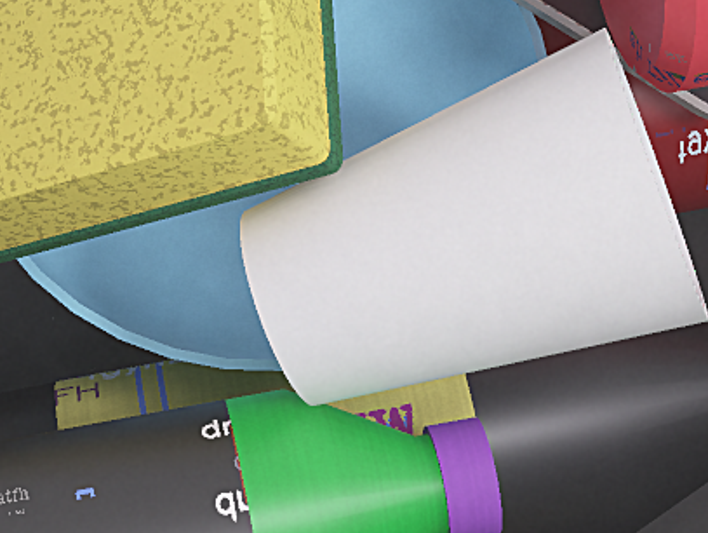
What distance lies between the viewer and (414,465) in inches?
19.17

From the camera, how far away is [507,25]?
575 mm

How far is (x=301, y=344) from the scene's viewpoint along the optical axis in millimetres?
465

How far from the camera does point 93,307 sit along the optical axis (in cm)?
52.8

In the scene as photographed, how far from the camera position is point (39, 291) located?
0.638 metres

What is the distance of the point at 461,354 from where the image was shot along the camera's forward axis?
46.5 cm

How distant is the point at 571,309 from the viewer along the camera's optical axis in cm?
45.4

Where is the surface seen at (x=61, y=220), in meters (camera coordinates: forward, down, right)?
(0.489, -0.011, -0.072)

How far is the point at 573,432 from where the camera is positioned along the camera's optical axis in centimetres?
53.4

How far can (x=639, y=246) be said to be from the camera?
0.442 meters

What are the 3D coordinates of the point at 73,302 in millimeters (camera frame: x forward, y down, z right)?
(523, 9, -74)
